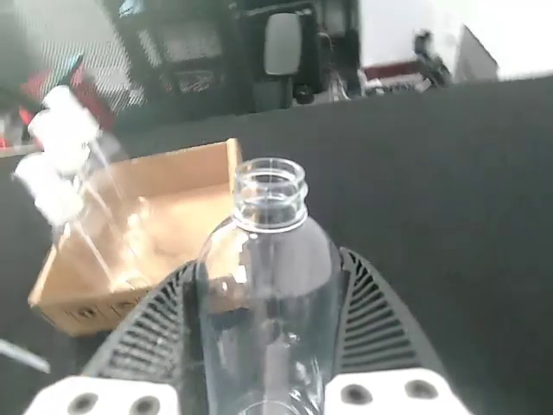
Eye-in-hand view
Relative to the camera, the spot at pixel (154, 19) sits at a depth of 62.5 centimeters.
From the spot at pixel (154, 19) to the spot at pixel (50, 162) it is 45.2 centimeters.
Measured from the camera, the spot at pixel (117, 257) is 35.2 centimeters away.
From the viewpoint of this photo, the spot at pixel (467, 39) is 119.0 centimeters away.
